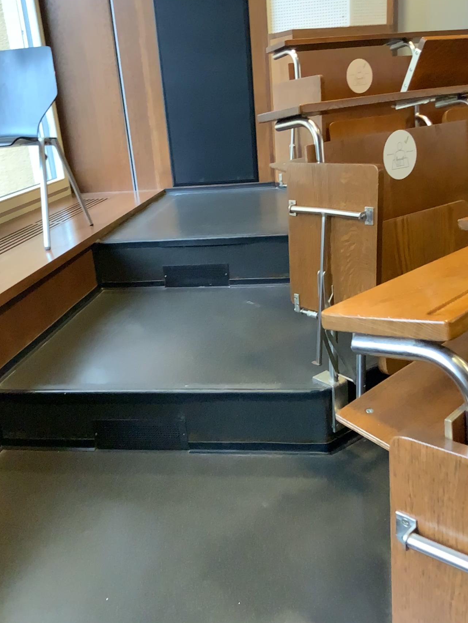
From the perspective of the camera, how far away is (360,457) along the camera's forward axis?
174 cm

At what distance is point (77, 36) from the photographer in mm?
3599

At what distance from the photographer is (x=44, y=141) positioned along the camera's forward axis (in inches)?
99.2

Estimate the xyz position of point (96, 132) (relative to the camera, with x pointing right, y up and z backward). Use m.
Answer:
(-0.90, 1.17, -3.79)

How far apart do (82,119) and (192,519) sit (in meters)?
3.02

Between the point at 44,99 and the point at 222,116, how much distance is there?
1.49m

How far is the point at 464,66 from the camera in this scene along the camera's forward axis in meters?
1.93

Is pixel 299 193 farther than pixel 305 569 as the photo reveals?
Yes

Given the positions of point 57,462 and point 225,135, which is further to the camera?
point 225,135

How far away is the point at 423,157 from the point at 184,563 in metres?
1.36

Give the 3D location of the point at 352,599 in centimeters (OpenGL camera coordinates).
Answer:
(25, -61, -125)

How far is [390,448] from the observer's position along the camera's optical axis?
27.3 inches

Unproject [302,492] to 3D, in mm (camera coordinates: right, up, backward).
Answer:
(186, -493, -1603)

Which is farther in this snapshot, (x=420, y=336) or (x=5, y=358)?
(x=5, y=358)

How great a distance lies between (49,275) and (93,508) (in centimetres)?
103

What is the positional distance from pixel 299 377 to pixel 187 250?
109 cm

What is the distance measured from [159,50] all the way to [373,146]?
2339 mm

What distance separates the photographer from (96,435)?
1893 mm

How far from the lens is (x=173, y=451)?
72.3 inches

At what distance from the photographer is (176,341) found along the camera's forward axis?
6.93ft

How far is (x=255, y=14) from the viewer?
3.38m

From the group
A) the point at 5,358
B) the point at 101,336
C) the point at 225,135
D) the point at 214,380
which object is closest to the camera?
the point at 214,380

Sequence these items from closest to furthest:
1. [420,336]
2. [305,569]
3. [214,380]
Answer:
[420,336] < [305,569] < [214,380]
